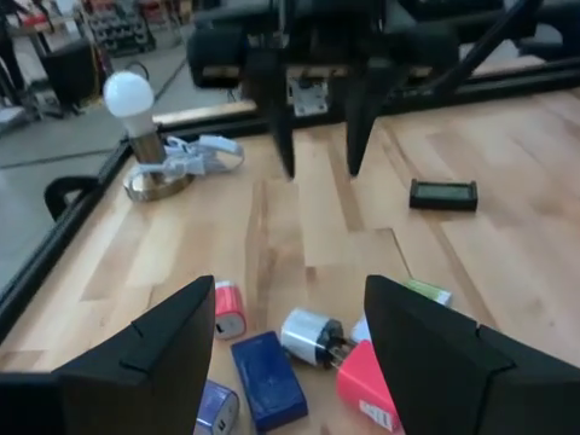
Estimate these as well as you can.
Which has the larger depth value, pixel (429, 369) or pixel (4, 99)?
pixel (4, 99)
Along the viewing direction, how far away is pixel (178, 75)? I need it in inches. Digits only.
158.8
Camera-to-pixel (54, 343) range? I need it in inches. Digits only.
12.5
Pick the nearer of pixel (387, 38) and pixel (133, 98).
pixel (387, 38)
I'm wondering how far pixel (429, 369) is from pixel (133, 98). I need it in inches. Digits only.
18.4
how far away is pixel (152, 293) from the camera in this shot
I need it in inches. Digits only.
14.0
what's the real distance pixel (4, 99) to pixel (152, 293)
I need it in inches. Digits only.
169.5
